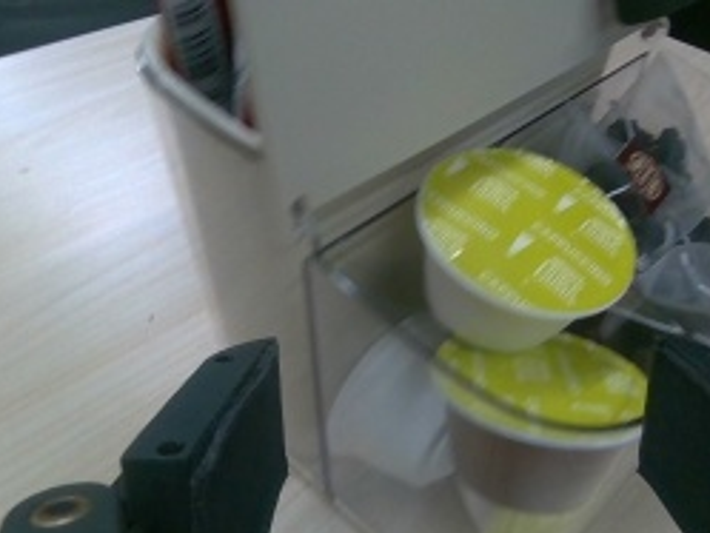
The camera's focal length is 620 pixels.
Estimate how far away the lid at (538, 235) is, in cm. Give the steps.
Physical size: about 5.4 cm
Edges: (424, 189), (630, 272)
Size in the image = sqrt((630 - 424)^2 + (272 - 189)^2) = 222 px
Depth = focal length * physical size / size in the image = 620 * 5.4 / 222 = 15.1 cm
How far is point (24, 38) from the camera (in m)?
0.865
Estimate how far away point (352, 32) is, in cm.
11.4
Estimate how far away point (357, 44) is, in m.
0.116
